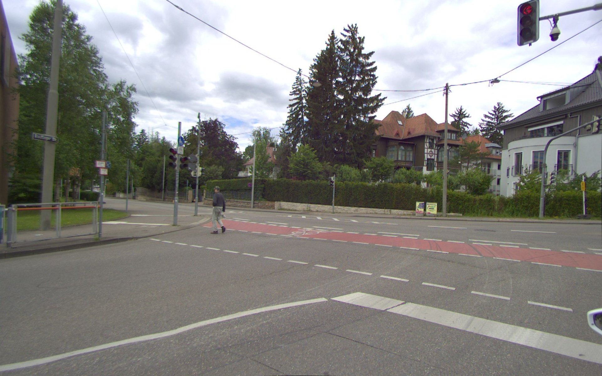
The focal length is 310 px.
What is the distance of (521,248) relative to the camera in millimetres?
8176

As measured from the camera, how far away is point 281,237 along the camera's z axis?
959 centimetres

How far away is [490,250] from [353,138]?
117 feet

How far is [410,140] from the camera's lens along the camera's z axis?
52.4 meters

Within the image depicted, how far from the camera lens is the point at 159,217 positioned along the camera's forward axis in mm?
15336

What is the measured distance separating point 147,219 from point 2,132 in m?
11.7

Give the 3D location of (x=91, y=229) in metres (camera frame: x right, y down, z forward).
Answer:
(-6.29, 1.13, 9.17)

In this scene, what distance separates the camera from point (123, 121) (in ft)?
66.7

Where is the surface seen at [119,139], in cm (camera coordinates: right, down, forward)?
(-1199, -317, 2018)

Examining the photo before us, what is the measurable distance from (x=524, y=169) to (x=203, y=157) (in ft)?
155

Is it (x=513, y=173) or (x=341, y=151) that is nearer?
(x=513, y=173)

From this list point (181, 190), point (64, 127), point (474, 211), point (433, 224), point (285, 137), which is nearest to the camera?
point (433, 224)

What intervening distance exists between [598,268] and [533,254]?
1161 millimetres

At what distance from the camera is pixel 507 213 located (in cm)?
2358

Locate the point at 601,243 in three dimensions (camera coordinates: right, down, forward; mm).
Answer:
(8653, 1489, 8970)

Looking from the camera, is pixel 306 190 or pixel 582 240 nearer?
pixel 582 240

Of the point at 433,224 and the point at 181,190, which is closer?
the point at 433,224

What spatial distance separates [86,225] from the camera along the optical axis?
11484 mm

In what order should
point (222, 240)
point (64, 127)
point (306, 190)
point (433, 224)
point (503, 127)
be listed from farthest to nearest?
1. point (503, 127)
2. point (306, 190)
3. point (64, 127)
4. point (433, 224)
5. point (222, 240)

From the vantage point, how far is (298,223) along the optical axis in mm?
13885

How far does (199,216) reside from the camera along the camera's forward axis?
52.8ft

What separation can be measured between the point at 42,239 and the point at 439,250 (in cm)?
1060

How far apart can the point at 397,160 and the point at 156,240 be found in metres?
47.4
